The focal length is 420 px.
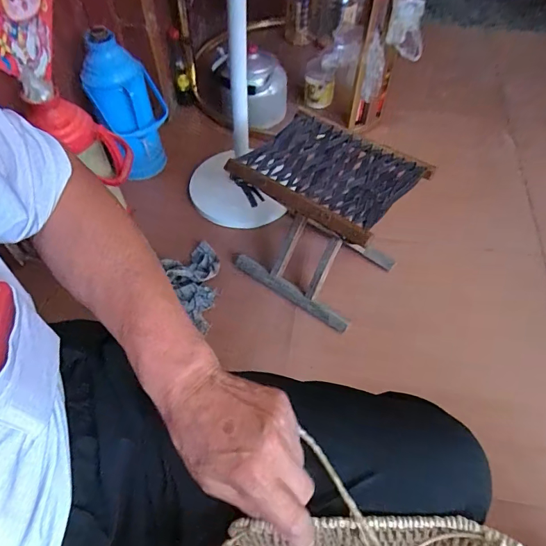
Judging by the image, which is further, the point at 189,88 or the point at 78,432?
the point at 189,88

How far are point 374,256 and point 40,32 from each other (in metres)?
0.906

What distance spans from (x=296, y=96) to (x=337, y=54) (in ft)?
0.882

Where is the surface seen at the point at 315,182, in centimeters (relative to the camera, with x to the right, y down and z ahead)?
(8.0, -16.9, 80.2)

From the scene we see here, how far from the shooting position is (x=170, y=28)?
1.200m

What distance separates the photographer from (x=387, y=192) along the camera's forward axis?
0.783 m

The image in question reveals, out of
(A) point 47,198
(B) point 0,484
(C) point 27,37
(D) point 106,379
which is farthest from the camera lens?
(C) point 27,37

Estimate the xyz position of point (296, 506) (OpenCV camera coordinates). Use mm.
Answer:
(17, 166, 289)

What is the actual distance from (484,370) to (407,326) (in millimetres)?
186

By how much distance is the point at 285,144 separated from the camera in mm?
875

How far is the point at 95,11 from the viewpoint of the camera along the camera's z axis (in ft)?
3.511

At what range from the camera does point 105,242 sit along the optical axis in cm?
36.4

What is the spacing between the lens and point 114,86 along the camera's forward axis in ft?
3.271

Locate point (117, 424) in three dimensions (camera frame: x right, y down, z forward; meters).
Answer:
(-0.143, 0.139, 0.373)

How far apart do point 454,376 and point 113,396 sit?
726 mm

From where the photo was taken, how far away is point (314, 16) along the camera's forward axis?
1552 mm

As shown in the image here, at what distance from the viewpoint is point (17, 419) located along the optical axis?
25.5cm

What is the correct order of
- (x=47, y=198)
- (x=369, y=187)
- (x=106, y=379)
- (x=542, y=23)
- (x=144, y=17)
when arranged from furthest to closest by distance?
(x=542, y=23) → (x=144, y=17) → (x=369, y=187) → (x=106, y=379) → (x=47, y=198)

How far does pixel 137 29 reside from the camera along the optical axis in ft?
3.669

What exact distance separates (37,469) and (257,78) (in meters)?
1.186

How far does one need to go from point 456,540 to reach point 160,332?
29.4cm

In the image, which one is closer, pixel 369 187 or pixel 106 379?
pixel 106 379

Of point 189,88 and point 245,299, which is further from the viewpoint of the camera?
point 189,88
